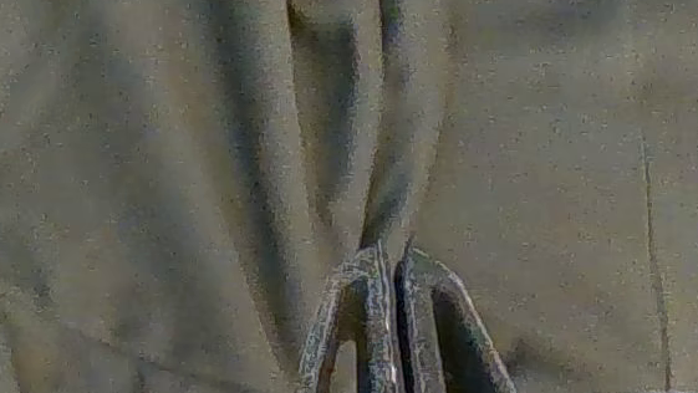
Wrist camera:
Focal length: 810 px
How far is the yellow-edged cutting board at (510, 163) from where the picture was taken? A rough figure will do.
This photo doesn't show any yellow-edged cutting board.
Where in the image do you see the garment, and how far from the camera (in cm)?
(21, 217), 20 cm
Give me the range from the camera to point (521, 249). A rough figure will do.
Depth: 28 cm.
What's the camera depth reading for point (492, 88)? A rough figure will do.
It's roughly 27 cm from the lens.
